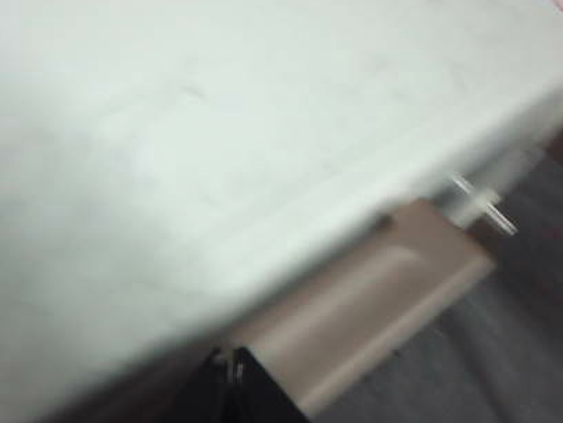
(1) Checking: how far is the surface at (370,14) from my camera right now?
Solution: 182mm.
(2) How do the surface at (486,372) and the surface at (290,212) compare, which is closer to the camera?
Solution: The surface at (290,212).
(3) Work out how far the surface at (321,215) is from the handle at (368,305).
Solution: 24mm.
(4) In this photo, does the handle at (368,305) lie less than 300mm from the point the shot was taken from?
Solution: Yes.
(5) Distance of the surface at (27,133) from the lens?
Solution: 133mm.
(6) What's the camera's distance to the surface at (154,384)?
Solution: 122mm.
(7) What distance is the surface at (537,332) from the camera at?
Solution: 394mm.
